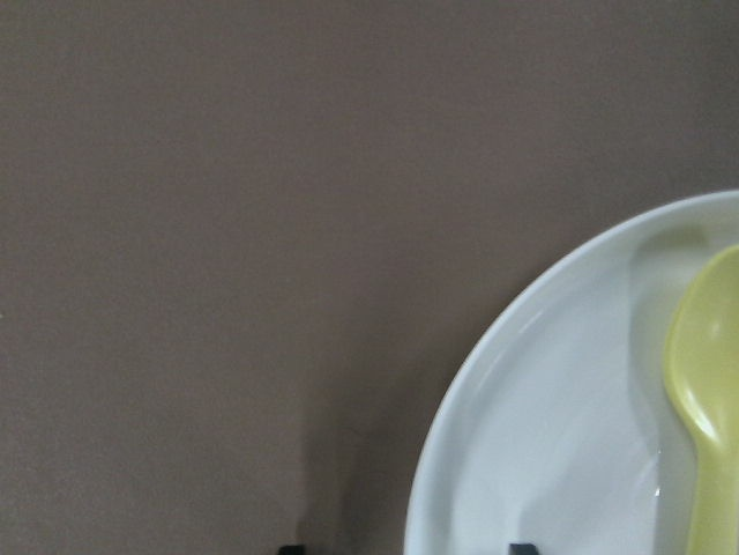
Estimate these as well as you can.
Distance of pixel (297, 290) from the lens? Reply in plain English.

Roughly 14.3 centimetres from the viewpoint.

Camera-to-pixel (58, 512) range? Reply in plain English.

About 14.1 centimetres from the camera.

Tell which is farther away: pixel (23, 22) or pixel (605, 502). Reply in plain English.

Pixel (605, 502) is the farther one.

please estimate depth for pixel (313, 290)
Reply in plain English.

I'd say 14.3 centimetres.

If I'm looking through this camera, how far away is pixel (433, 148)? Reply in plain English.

14.3 centimetres.

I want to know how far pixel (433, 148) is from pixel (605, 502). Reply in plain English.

11.0 centimetres or so.

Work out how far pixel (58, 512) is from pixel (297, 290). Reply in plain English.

About 8.6 centimetres apart.

